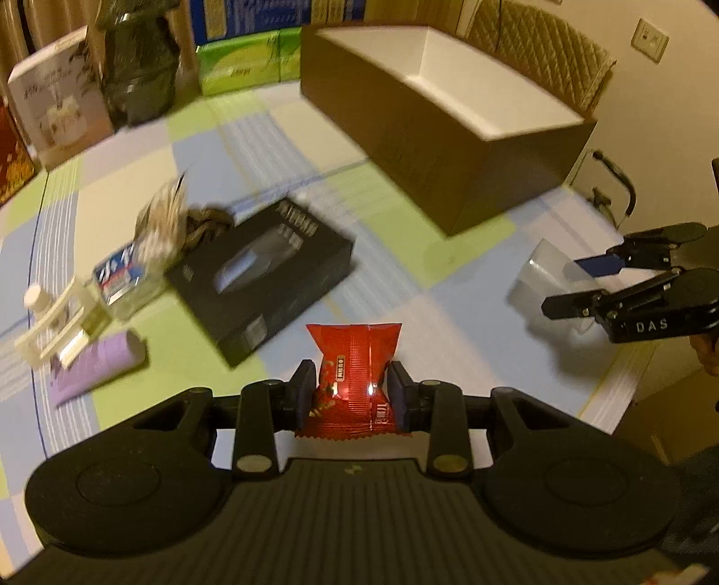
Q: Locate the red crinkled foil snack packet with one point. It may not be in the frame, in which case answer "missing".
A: [353, 374]
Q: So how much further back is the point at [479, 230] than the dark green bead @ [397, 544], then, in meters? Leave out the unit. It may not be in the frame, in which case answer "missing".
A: missing
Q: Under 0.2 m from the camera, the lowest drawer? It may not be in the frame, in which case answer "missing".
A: missing
